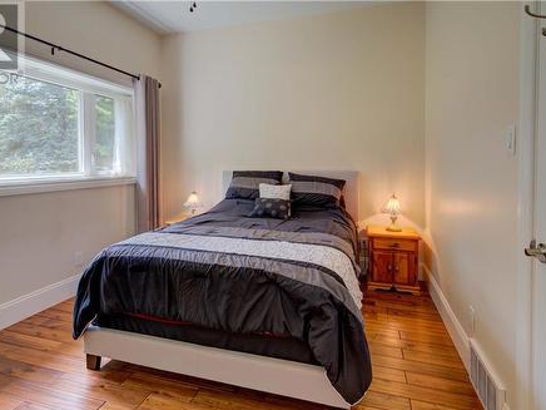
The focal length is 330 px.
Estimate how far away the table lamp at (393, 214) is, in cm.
311.5
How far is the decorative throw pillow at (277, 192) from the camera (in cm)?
305.7
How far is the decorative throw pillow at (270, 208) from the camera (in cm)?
284.6
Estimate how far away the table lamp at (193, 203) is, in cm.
372.9
